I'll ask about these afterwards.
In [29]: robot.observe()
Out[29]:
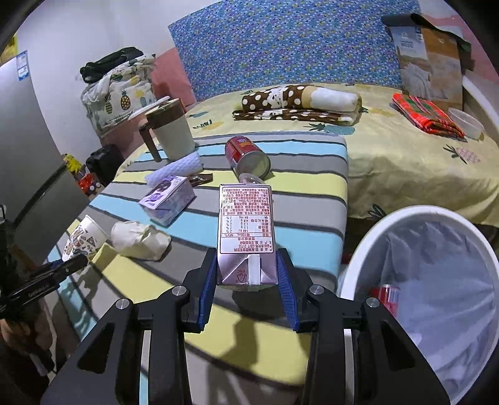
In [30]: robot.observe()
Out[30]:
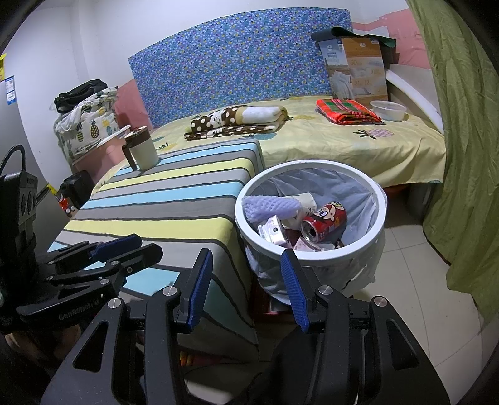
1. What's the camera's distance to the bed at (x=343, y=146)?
58.3 cm
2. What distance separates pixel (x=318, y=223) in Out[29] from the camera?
19.6 cm
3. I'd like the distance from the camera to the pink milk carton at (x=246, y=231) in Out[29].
11.7 cm
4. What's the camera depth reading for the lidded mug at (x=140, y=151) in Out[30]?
53.4 cm
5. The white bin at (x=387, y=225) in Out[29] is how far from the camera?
16.0 cm
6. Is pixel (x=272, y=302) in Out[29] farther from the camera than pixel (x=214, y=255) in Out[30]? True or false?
false
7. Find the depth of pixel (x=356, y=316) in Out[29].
6.2 cm
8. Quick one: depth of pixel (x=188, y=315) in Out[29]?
6.7 cm
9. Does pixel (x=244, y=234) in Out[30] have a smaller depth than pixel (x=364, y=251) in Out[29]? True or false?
false
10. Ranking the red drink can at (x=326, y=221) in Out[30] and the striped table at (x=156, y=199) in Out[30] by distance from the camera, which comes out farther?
the striped table
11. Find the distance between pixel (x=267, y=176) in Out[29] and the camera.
28.4 cm
